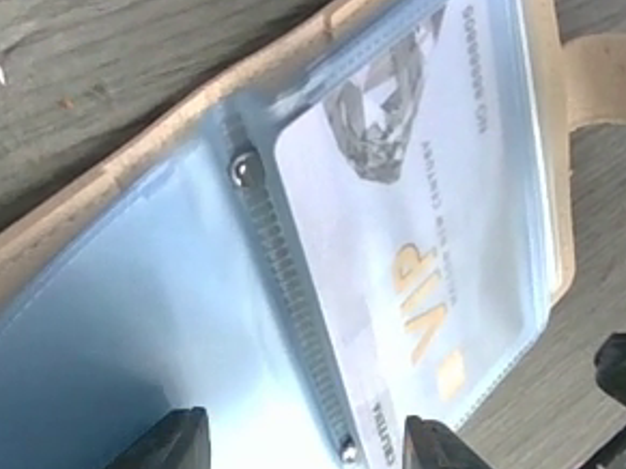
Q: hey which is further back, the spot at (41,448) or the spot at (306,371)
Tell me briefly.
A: That's the spot at (306,371).
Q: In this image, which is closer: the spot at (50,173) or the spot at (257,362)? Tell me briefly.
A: The nearer one is the spot at (50,173).
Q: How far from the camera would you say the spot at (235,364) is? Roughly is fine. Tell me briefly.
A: Its depth is about 16 cm.
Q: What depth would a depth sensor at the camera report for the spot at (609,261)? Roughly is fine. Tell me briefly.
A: Somewhere near 25 cm.
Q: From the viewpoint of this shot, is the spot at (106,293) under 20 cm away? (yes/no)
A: yes
